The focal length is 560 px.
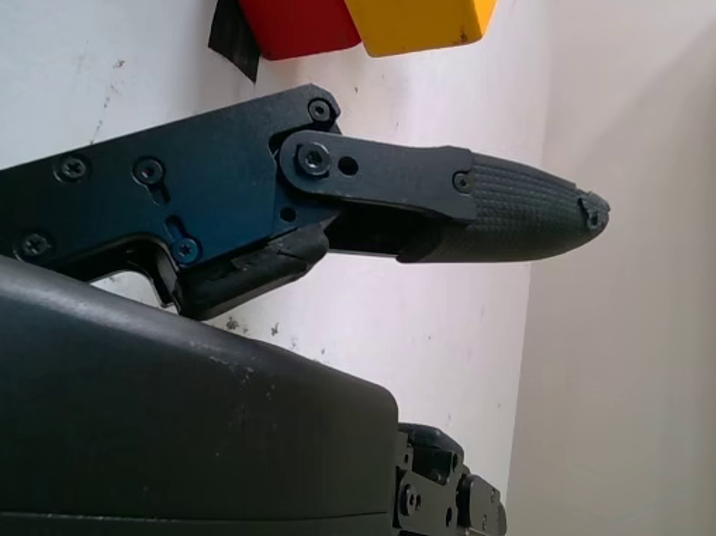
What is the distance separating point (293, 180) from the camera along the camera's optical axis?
8.5cm

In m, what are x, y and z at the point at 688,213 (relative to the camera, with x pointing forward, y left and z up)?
(0.688, -0.412, 0.069)

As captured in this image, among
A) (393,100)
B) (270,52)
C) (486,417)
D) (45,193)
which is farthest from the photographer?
(486,417)

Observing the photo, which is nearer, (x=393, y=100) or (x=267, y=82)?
(x=267, y=82)

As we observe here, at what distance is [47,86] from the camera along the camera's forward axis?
155mm

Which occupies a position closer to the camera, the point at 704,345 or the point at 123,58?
the point at 123,58

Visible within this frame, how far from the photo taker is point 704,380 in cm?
62.3

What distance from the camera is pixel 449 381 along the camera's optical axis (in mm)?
463

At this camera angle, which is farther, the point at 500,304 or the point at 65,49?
the point at 500,304

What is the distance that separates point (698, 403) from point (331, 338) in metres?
0.519

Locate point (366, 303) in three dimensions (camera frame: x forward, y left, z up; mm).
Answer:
(332, -5, -21)

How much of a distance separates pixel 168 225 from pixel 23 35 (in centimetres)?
11.1

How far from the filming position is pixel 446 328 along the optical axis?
1.473ft

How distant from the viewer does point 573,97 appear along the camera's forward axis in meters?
0.782

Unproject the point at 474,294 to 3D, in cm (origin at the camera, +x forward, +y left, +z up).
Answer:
(50.4, -10.6, -2.4)

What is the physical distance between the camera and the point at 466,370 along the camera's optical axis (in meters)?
0.497

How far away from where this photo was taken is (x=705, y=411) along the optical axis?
614mm

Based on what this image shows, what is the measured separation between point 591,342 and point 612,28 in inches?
18.02

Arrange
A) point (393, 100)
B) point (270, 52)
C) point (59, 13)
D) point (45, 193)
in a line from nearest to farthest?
point (45, 193), point (59, 13), point (270, 52), point (393, 100)

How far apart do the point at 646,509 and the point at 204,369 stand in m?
0.691

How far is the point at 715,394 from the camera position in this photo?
61.4 centimetres

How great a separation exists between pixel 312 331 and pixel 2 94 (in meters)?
0.176

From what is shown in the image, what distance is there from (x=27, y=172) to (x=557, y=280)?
0.716 meters
